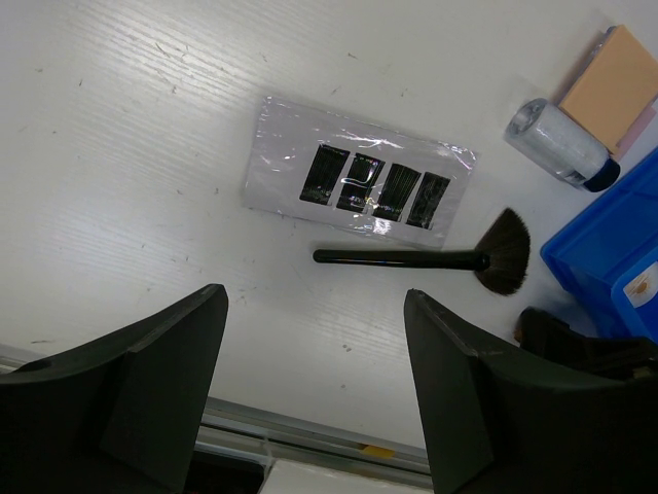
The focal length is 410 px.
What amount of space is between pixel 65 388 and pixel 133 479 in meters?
0.035

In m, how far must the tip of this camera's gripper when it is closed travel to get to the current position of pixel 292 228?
0.168

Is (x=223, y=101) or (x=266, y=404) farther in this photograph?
(x=266, y=404)

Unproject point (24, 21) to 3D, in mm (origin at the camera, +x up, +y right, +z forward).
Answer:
(139, -184, 242)

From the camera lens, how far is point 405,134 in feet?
0.998

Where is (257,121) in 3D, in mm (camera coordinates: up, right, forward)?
(90, -50, 283)

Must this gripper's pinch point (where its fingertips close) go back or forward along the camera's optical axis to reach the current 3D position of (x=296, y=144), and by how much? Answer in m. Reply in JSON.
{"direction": "forward", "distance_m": 0.141}

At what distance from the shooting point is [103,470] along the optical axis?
73 mm

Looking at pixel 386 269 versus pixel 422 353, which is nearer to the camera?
pixel 422 353

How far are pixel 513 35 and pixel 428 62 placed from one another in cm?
6.8

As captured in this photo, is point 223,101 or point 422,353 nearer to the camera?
point 422,353

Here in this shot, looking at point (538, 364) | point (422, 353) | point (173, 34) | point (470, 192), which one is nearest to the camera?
point (538, 364)

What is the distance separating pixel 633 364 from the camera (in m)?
0.256

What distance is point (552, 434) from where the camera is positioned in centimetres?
5.3

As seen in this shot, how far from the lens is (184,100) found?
0.887 feet

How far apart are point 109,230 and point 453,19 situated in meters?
0.288

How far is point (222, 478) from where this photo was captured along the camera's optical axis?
0.371 m

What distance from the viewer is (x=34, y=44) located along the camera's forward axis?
0.246 m

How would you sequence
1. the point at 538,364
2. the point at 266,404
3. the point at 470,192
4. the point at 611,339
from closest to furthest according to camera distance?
1. the point at 538,364
2. the point at 611,339
3. the point at 470,192
4. the point at 266,404

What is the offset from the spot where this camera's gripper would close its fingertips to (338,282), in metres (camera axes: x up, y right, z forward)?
(-0.009, 0.014, 0.184)

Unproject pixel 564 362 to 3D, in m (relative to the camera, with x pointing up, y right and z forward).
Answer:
(-0.087, 0.184, 0.312)

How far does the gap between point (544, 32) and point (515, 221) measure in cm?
14.5

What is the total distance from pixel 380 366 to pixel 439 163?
0.611ft

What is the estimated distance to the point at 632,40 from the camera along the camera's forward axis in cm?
29.0

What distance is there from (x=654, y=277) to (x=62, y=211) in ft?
1.604

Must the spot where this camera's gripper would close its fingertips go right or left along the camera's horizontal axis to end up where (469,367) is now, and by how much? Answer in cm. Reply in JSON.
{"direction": "right", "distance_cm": 3.5}

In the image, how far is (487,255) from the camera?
34.3 centimetres
